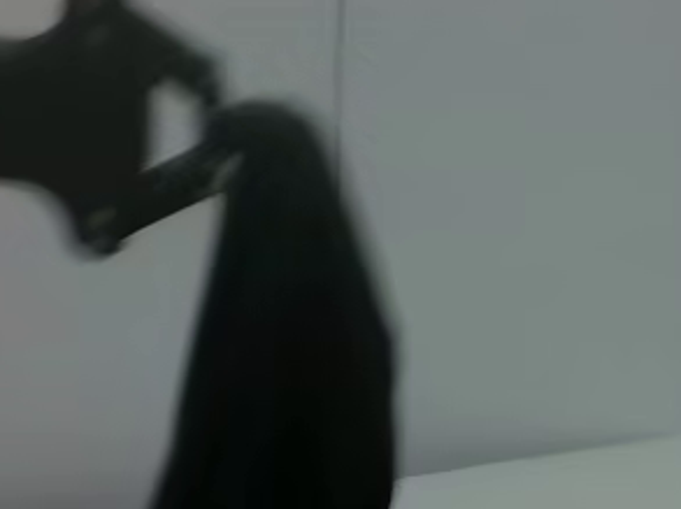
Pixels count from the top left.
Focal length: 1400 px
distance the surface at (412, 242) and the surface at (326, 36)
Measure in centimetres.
roughly 16.8 centimetres
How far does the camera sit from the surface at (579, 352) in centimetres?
roughly 115.3 centimetres
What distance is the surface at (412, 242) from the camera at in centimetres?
roughly 105.9 centimetres
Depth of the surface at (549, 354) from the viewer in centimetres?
roughly 113.7 centimetres
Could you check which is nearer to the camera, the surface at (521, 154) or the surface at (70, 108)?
the surface at (70, 108)
